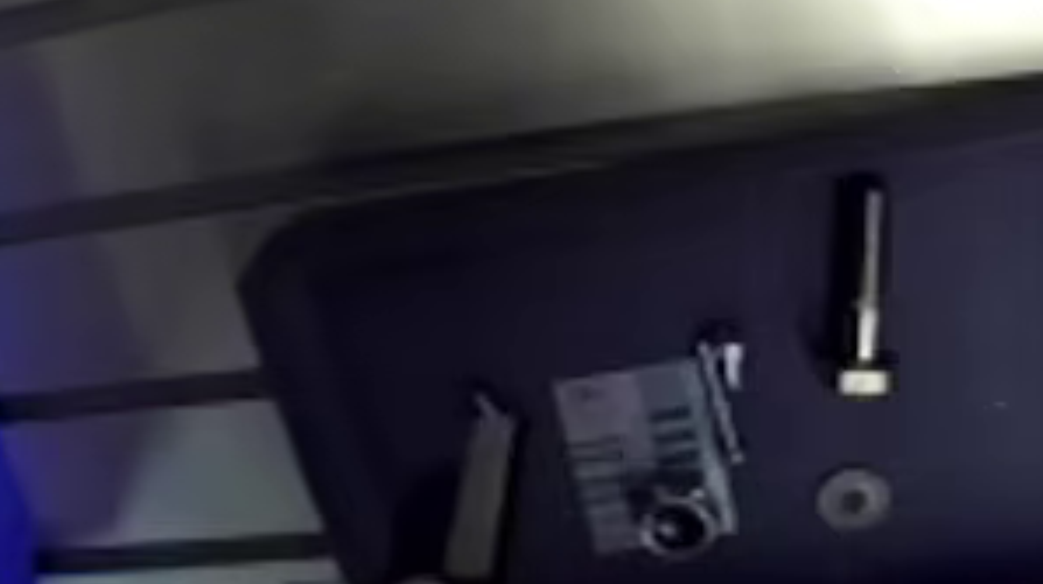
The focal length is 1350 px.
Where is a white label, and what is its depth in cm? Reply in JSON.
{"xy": [631, 449], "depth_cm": 32.2}
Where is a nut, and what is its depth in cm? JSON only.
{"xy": [684, 522], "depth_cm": 32.6}
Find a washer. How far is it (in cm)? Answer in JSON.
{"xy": [848, 494], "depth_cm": 32.6}
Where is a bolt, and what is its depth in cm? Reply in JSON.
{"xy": [859, 288], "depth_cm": 29.1}
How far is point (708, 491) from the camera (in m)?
0.326
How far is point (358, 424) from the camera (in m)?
0.320
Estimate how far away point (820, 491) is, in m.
0.324
